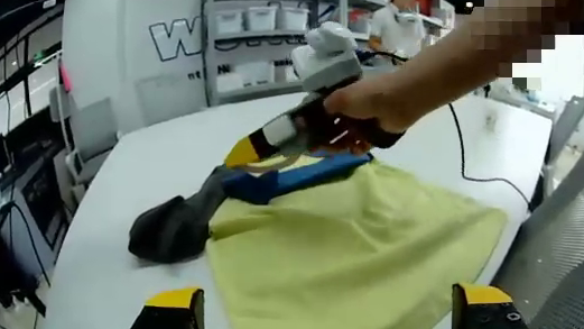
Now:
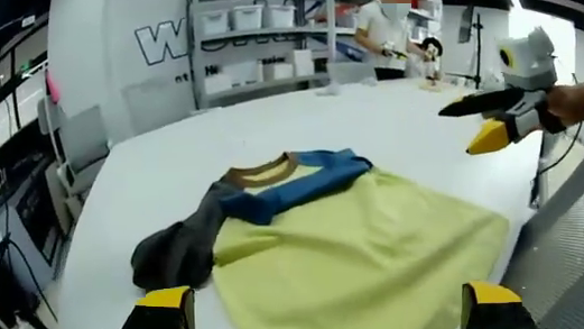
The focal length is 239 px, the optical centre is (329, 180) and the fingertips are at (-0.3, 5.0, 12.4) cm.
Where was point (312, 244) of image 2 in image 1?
[306, 224]
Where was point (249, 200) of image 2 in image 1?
[250, 182]
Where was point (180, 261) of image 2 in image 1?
[176, 233]
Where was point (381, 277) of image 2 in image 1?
[373, 259]
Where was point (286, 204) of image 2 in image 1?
[286, 188]
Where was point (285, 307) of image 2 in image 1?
[272, 280]
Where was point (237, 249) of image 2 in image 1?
[232, 225]
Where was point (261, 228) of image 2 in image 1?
[259, 207]
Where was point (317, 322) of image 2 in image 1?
[303, 297]
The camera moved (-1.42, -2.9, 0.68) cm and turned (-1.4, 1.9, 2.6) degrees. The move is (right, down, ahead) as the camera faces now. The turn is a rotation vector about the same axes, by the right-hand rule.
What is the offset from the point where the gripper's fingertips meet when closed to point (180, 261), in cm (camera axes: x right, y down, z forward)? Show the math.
Same point in image 1: (176, 233)
Lens distortion: too large to triangulate
Depth by eye ≈ 21.8 cm
Right of the camera ≈ -16.6 cm
Down from the camera ≈ 9.1 cm
From the fingertips = (right, down, depth) − fingertips = (-16.6, 9.1, 21.8) − (-0.3, 5.0, 12.4) = (-16.3, 4.1, 9.4) cm
Would closing now pinch that exact spot? no
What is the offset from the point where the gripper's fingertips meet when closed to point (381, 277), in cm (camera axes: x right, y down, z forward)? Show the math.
Same point in image 1: (373, 259)
Lens distortion: too large to triangulate
Depth by eye ≈ 22.6 cm
Right of the camera ≈ 5.3 cm
Down from the camera ≈ 10.0 cm
From the fingertips = (right, down, depth) − fingertips = (5.3, 10.0, 22.6) − (-0.3, 5.0, 12.4) = (5.6, 5.0, 10.2) cm
Would closing now pinch that exact spot? no
